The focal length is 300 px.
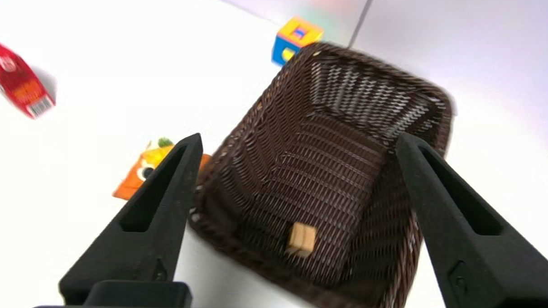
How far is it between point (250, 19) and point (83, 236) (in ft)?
1.538

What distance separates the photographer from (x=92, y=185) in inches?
13.89

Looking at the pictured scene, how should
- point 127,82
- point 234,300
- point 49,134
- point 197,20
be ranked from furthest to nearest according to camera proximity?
point 197,20 > point 127,82 > point 49,134 > point 234,300

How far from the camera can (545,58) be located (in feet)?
1.296

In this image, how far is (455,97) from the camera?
49.3cm

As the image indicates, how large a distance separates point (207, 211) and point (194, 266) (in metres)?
0.090

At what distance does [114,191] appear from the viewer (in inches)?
13.75

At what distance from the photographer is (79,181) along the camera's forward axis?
1.155 feet

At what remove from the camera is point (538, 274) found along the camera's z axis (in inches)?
2.76

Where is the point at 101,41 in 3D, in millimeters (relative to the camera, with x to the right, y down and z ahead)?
(-289, -187, 490)

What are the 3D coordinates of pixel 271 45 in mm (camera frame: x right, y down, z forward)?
(-4, -203, 556)

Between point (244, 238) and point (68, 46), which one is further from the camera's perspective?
point (68, 46)

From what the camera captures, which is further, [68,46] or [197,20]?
[197,20]

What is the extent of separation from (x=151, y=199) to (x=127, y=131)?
13.84 inches

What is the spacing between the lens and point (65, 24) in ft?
1.630

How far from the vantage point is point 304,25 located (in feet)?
1.646

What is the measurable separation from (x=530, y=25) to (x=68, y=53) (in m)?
0.657

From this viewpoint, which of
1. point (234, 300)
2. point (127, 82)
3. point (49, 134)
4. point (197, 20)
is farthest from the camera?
point (197, 20)

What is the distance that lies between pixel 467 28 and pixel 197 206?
43.4cm

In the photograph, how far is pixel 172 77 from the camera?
1.560ft

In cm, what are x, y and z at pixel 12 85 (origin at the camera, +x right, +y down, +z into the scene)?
(-29.3, -7.6, 32.8)

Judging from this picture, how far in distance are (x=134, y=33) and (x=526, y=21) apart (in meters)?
0.586

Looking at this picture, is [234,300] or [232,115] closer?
[234,300]
